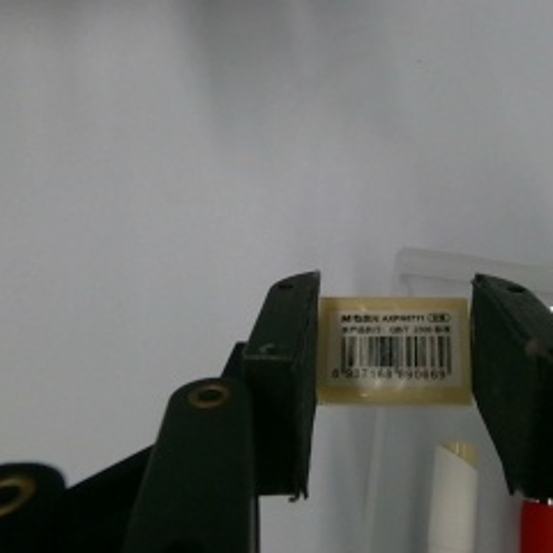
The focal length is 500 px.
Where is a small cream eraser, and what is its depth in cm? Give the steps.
Position in the image: (392, 351)
Opposite edges: (394, 298), (394, 404)
Apparent size = 404 − 298 = 106 px
Physical size ≈ 1.8 cm
Depth = focal length × physical size ÷ apparent size = 500 × 1.8 ÷ 106 = 8.5 cm
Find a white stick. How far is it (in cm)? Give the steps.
Position in the image: (457, 494)
Opposite edges: (431, 497), (475, 499)
Apparent size = √((475 − 431)² + (499 − 497)²) = 44 px
Physical size ≈ 1.2 cm
Depth = focal length × physical size ÷ apparent size = 500 × 1.2 ÷ 44 = 13.6 cm
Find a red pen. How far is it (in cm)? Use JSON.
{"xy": [547, 524], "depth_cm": 13.8}
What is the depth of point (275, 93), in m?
0.194
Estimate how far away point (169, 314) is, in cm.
16.6
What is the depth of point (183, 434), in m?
0.060
